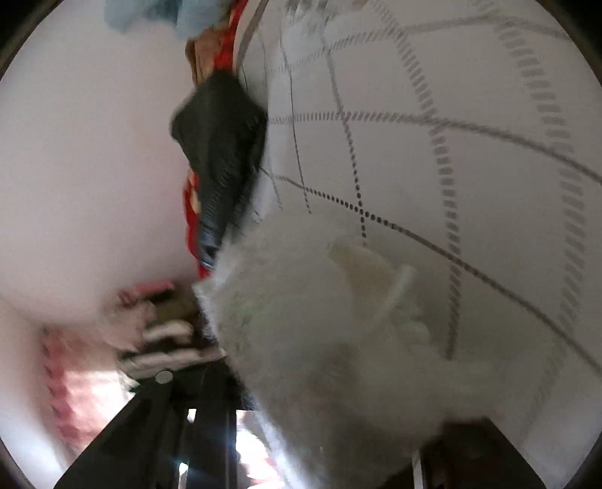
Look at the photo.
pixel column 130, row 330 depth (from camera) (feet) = 4
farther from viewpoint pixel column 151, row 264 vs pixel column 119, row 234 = pixel column 151, row 264
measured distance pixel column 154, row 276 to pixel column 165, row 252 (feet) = 1
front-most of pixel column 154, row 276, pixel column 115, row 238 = pixel column 115, row 238
